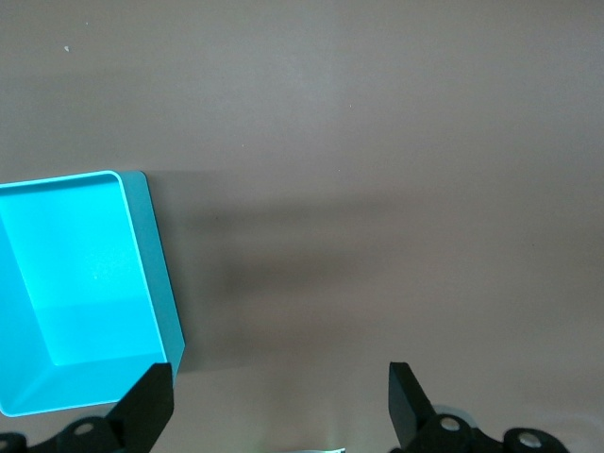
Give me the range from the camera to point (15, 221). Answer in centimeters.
54.0
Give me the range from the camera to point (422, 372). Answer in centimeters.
64.6
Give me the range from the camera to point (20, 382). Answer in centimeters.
53.7
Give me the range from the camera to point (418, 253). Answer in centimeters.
58.6
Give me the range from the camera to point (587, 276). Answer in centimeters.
61.2
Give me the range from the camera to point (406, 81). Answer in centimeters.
51.7
